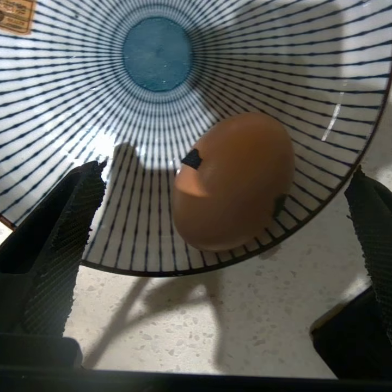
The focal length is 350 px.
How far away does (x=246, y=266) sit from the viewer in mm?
183

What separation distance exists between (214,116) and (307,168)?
0.046 m

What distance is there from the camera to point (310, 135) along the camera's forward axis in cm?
15.2

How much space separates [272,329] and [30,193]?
5.56 inches

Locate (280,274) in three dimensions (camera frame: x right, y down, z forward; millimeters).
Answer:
(45, 41, 186)

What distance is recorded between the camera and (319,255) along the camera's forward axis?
0.186 metres

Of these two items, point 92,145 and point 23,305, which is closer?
point 23,305

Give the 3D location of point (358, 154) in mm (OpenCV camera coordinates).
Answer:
(64, -17, 140)

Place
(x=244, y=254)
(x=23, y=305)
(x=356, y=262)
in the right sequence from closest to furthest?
(x=23, y=305) → (x=244, y=254) → (x=356, y=262)

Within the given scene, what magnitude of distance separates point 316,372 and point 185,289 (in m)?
0.095

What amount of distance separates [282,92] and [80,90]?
8.7 cm

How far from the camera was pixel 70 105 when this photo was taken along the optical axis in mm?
150

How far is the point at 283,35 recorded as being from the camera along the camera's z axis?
0.147m

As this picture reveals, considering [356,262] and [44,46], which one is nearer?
[44,46]

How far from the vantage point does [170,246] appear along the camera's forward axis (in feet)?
0.500

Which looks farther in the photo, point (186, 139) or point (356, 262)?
point (356, 262)

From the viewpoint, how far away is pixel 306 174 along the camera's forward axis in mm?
149

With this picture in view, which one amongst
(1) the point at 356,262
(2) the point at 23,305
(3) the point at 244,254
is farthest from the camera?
(1) the point at 356,262

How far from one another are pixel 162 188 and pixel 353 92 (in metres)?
0.089

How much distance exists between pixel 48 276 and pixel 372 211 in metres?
0.091

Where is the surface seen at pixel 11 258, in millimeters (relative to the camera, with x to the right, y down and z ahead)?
(-43, 14, 81)

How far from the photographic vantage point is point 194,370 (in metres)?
0.195

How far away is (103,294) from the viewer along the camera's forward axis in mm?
179
